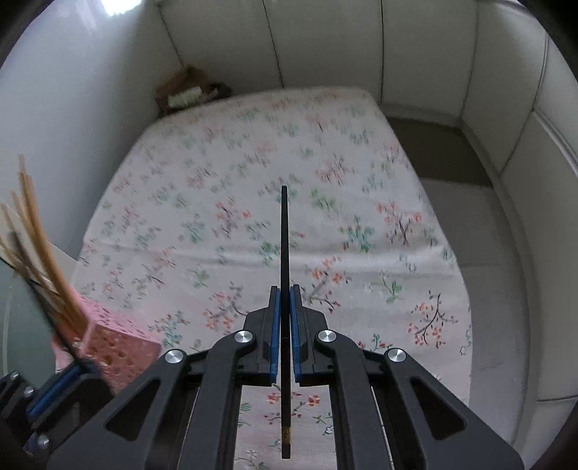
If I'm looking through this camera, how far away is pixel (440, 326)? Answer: 0.159 m
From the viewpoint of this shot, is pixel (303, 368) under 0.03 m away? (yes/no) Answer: no
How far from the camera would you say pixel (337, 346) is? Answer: 0.071 m
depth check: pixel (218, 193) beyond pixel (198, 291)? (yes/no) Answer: yes
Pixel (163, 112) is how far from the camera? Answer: 0.620 m
